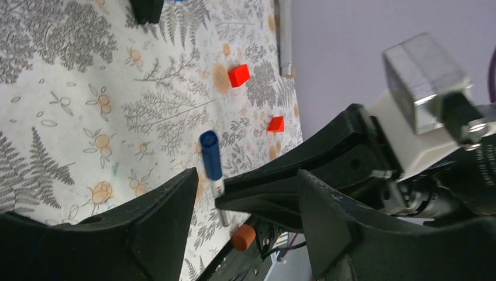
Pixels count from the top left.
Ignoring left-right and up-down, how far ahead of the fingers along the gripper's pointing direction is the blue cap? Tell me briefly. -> I'd say 1.6cm.
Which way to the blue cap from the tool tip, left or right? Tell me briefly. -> For the blue cap, it's left.
